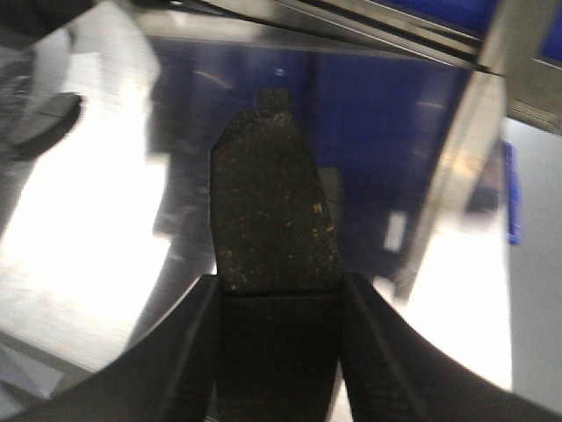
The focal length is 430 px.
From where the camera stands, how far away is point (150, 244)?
0.380 m

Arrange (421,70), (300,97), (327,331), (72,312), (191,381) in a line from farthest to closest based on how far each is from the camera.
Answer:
1. (421,70)
2. (300,97)
3. (72,312)
4. (327,331)
5. (191,381)

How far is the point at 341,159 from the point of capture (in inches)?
18.61

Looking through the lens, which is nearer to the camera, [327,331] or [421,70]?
[327,331]

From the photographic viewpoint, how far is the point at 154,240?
0.383 meters

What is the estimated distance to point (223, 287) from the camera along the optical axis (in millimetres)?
118

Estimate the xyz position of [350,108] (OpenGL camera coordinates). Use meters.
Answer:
(0.087, 0.109, -0.539)

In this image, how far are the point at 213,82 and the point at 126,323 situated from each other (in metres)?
0.336

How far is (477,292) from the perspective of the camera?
367 mm

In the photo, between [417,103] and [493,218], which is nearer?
[493,218]

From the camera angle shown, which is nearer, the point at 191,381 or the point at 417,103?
the point at 191,381

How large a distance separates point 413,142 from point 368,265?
19.0 cm

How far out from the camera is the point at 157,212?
0.406 meters

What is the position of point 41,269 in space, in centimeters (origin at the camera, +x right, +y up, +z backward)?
(-19.6, -6.0, -35.9)

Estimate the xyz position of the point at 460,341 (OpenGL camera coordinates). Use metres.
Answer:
(0.137, -0.111, -0.334)

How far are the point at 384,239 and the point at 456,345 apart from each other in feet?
0.350

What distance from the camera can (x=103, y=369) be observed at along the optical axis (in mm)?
76

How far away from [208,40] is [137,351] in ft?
2.025

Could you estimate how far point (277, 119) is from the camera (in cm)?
12.4

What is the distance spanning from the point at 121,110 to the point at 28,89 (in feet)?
0.376

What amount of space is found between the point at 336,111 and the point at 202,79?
0.586 ft

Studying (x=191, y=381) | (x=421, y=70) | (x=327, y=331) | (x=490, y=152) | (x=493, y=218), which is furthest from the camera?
(x=421, y=70)

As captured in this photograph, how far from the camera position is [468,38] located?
63.7 cm
